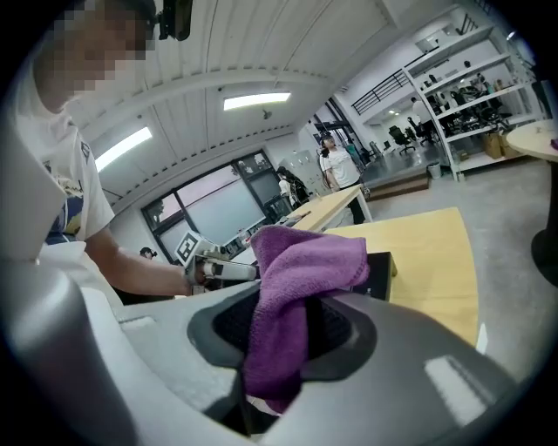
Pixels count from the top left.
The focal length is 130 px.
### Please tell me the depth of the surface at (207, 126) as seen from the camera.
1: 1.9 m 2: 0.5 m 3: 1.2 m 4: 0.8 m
1

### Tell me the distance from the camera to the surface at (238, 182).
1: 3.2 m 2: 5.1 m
1

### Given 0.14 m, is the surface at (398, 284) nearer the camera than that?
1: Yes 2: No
2

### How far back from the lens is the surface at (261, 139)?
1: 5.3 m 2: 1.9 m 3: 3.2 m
3

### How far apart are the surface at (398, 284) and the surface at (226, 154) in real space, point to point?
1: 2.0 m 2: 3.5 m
2

